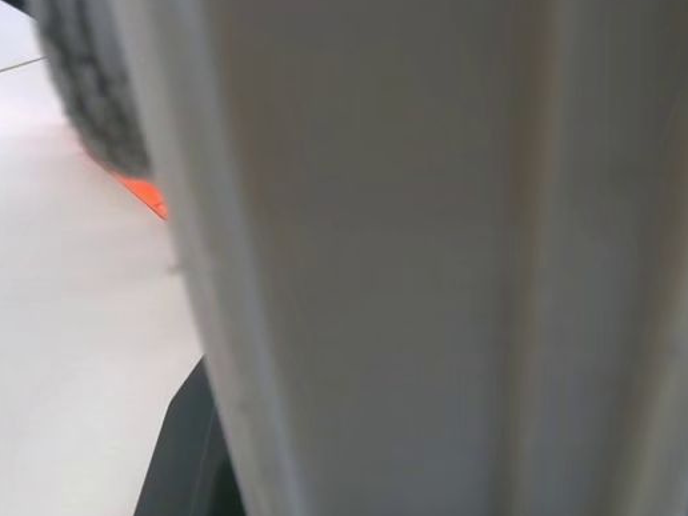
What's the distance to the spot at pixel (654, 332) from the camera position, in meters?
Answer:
Maybe 0.05 m.
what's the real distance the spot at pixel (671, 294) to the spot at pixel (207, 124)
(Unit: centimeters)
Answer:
About 5 cm, straight-line.
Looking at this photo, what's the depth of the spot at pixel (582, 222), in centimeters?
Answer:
It's roughly 5 cm from the lens.
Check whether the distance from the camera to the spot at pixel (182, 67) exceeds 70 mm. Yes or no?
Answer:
No.
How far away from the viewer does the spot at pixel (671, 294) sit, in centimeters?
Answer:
Its depth is about 5 cm.
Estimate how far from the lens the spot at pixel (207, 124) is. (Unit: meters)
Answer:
0.05 m.
